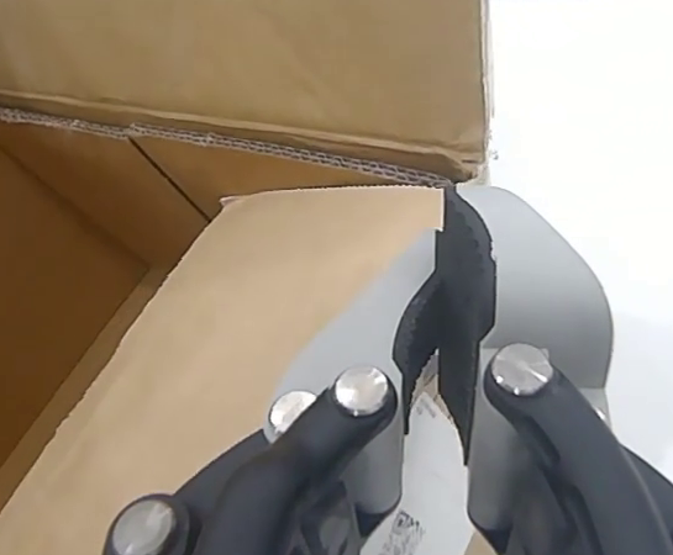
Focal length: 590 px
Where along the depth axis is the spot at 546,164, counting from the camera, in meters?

~0.333 m

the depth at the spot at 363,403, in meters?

~0.085 m

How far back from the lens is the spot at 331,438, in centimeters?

~8.2 cm

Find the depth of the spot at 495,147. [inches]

~14.1 in

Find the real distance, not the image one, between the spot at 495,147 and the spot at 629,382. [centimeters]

~17.2 cm

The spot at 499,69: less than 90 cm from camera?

yes

